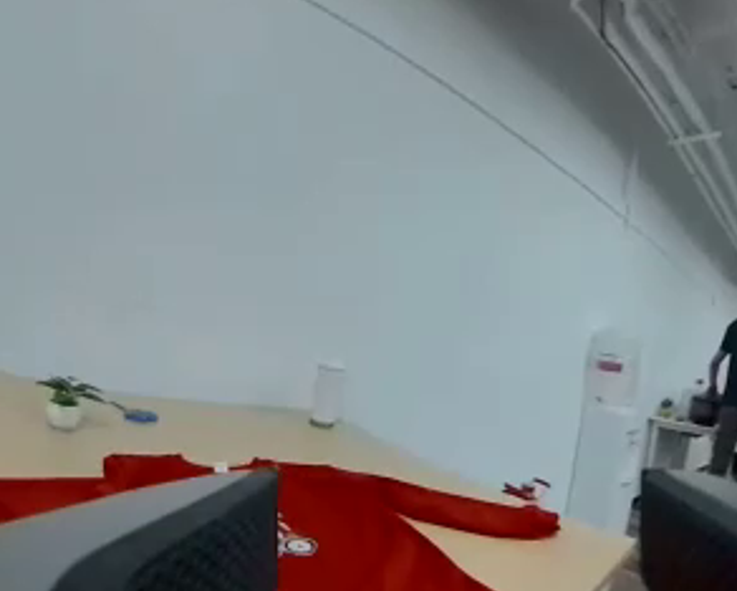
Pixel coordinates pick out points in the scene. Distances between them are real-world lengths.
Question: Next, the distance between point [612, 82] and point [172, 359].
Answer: About 3156 mm apart.

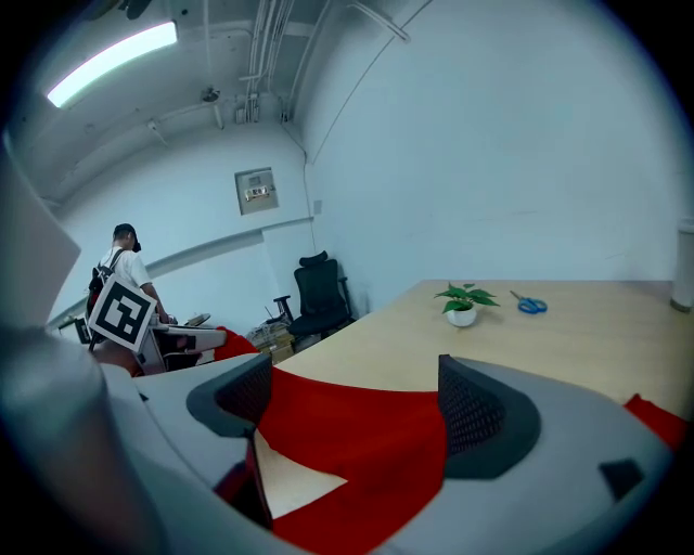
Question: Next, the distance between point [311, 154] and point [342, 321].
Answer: About 1887 mm apart.

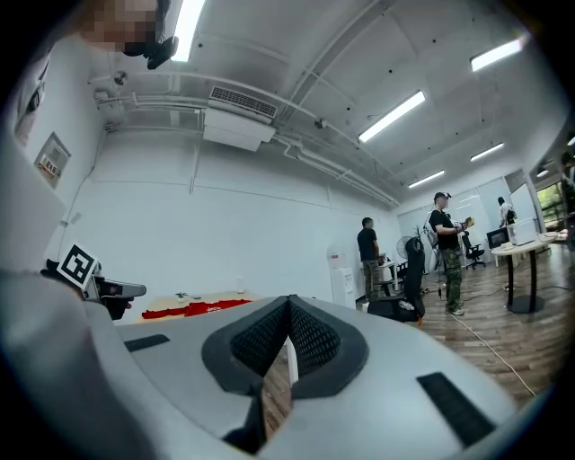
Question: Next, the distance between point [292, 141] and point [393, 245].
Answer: About 4801 mm apart.

